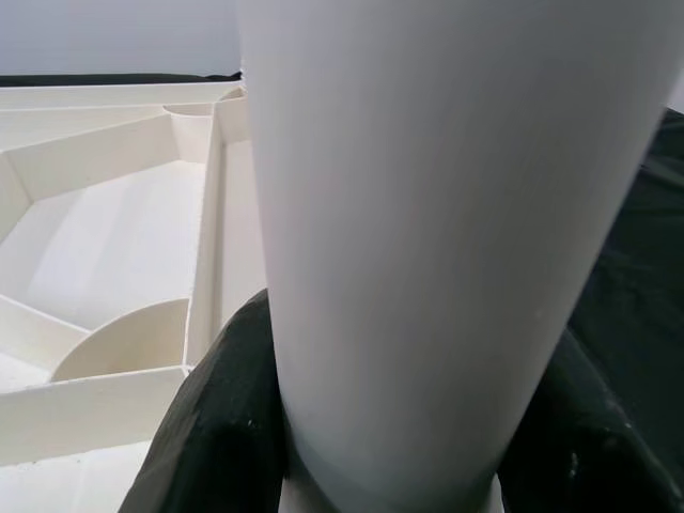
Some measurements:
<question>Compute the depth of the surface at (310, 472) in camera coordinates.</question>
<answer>0.061 metres.</answer>
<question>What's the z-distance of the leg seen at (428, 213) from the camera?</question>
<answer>0.049 metres.</answer>
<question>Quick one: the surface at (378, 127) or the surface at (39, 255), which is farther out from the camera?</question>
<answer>The surface at (39, 255).</answer>
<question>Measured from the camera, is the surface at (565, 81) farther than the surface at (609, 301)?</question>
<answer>No.</answer>
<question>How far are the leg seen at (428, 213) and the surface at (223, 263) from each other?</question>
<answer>0.211 metres.</answer>
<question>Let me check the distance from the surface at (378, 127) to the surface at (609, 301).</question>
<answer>0.245 metres.</answer>
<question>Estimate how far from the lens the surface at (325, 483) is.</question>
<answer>0.060 metres.</answer>
